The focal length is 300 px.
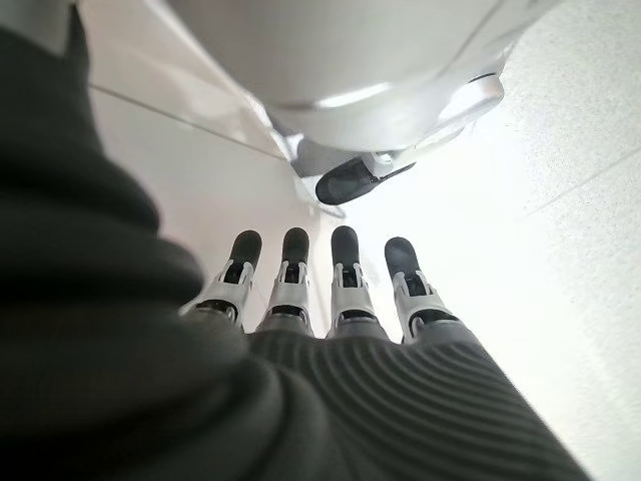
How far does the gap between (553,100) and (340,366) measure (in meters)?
0.610

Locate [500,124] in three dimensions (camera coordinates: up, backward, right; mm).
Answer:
(189, -480, 330)

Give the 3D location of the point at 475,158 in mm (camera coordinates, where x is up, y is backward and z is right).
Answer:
(138, -493, 297)

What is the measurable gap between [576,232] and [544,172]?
0.111 metres

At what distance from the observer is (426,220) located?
0.514 m

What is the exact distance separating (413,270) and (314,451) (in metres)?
0.079

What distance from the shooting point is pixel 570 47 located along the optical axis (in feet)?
1.451

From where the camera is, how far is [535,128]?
1.544ft

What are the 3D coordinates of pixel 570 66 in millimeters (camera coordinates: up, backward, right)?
(269, -447, 421)

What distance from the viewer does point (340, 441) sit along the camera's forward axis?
1.98 inches

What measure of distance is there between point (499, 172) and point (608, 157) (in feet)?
0.519

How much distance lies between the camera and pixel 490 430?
0.052 metres

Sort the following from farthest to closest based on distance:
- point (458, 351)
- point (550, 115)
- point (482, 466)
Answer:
point (550, 115)
point (458, 351)
point (482, 466)

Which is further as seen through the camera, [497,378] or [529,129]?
[529,129]

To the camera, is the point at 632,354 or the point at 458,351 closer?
the point at 458,351

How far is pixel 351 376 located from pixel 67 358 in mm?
49

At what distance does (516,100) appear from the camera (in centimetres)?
47.0

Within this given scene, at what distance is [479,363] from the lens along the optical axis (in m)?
0.066

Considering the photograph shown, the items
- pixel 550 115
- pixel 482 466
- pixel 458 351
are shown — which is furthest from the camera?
pixel 550 115

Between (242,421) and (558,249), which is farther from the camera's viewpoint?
(558,249)

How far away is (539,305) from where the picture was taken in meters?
0.496

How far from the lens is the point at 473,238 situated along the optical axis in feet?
1.660

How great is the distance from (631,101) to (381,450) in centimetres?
67.9
